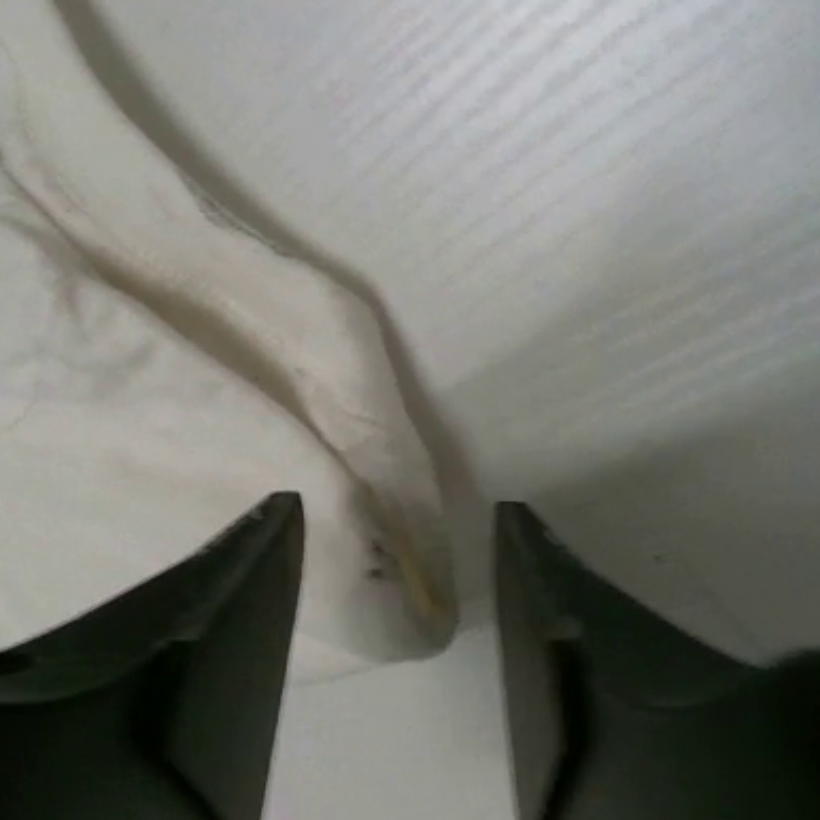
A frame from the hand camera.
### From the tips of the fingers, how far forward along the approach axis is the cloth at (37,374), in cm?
5.9 centimetres.

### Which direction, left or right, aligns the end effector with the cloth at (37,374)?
Left.

